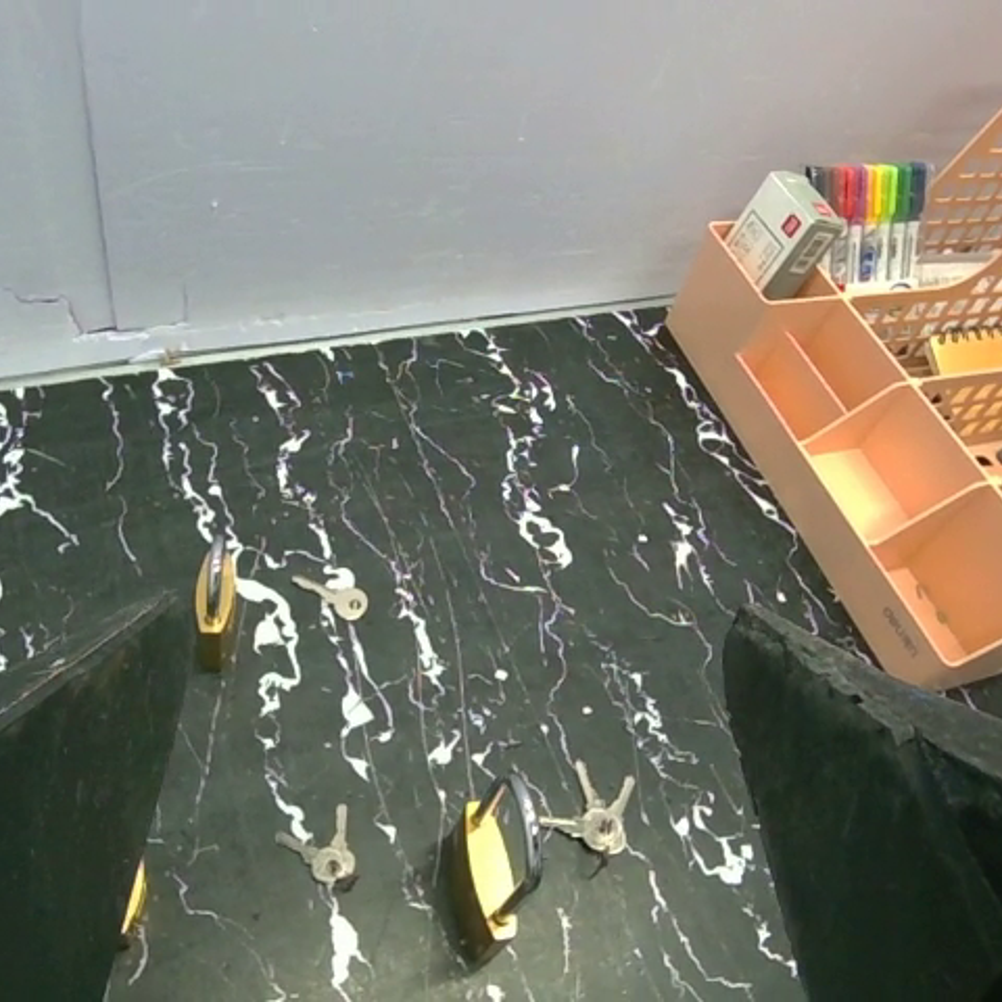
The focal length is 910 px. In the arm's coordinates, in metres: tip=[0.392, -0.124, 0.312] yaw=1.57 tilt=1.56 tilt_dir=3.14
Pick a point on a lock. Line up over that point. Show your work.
Lock: at (489, 892)
Going straight down, the gripper lands at: (316, 989)
Gap right in the image ≈ 0.065 m
Gap up in the image ≈ 0.030 m
Image right, in the arm's axes = (cos(yaw), sin(yaw)) = (cos(1.57), sin(1.57)) = (0.001, 1.000)
Image up, in the arm's axes = (-sin(yaw), cos(yaw)) = (-1.000, 0.001)
Move = gap right · image right + gap up · image up = 0.065 · (0.001, 1.000) + 0.030 · (-1.000, 0.001) = (-0.030, 0.065) m
Goal = tip + move = (0.392, -0.124) + (-0.030, 0.065) = (0.362, -0.059) m
Length of the move = √((-0.030)² + 0.065²) = 0.072 m
Lined up to begin with (within 0.02 m)? 0.072 ≥ 0.02, so no
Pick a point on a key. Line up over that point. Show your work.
Key: at (347, 600)
Going straight down, the gripper lands at: (316, 989)
Gap right in the image ≈ -0.003 m
Gap up in the image ≈ 0.190 m
Image right, in the arm's axes = (cos(yaw), sin(yaw)) = (cos(1.57), sin(1.57)) = (0.001, 1.000)
Image up, in the arm's axes = (-sin(yaw), cos(yaw)) = (-1.000, 0.001)
Move = gap right · image right + gap up · image up = -0.003 · (0.001, 1.000) + 0.190 · (-1.000, 0.001) = (-0.190, -0.003) m
Goal = tip + move = (0.392, -0.124) + (-0.190, -0.003) = (0.202, -0.127) m
Length of the move = √((-0.190)² + (-0.003)²) = 0.190 m
Lined up to begin with (within 0.02 m)? 0.190 ≥ 0.02, so no
